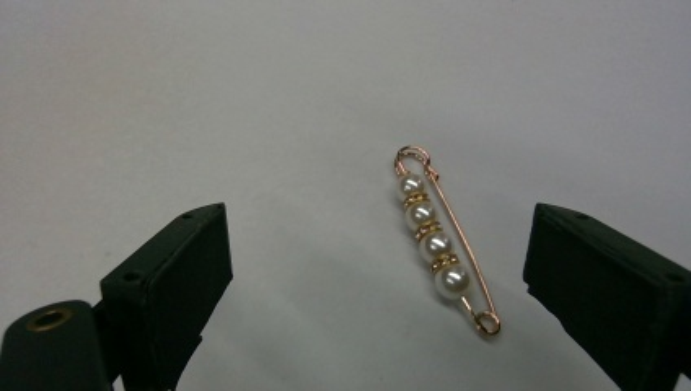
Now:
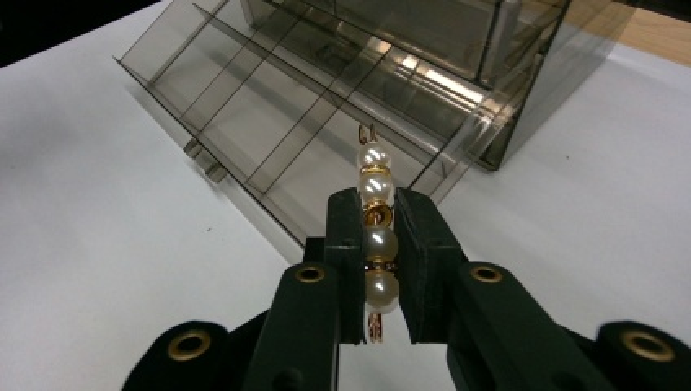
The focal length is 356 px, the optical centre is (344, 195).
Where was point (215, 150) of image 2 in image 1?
out of view
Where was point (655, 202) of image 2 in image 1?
out of view
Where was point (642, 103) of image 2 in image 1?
out of view
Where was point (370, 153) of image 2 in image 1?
moved
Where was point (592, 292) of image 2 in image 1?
out of view
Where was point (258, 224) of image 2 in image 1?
out of view
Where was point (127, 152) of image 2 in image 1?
out of view
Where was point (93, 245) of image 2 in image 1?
out of view
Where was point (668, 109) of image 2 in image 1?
out of view
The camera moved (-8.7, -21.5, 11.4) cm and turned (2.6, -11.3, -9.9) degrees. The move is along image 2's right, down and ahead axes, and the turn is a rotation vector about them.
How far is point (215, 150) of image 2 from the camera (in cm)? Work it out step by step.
Match in image 1: out of view, so can't triangulate
Depth by eye ≈ 21.8 cm
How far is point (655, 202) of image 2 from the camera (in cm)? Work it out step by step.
Match in image 1: out of view, so can't triangulate
Depth by eye ≈ 17.2 cm
